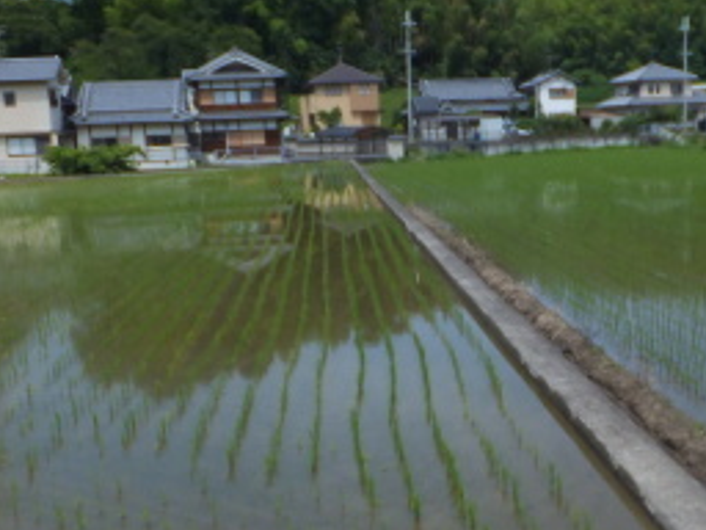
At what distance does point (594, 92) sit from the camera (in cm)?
5901

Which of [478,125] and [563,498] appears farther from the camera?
[478,125]

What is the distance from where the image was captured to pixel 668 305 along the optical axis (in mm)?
10238

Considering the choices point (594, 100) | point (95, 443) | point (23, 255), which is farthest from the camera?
point (594, 100)

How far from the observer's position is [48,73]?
3885cm

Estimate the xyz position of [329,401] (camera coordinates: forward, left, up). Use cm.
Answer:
(764, 16, -102)

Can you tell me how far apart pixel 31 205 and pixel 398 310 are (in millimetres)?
16580

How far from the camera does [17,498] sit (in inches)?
234

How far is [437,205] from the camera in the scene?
850 inches

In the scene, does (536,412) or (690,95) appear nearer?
(536,412)

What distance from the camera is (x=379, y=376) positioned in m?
8.34

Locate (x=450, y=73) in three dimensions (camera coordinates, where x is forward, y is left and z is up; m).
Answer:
(56.74, -5.50, 10.58)

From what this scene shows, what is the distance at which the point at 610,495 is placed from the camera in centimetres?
558

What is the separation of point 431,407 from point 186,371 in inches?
94.4

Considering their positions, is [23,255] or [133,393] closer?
[133,393]

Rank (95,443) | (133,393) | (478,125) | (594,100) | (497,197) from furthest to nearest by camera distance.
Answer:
(594,100)
(478,125)
(497,197)
(133,393)
(95,443)

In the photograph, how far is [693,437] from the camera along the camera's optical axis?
6.09m

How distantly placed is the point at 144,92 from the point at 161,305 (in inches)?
1233

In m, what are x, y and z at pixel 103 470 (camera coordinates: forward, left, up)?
(6.33, 1.48, -1.24)

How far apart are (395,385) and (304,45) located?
152ft

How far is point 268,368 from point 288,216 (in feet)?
40.5

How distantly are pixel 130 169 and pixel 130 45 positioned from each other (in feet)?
47.1

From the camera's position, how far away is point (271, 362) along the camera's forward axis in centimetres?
899
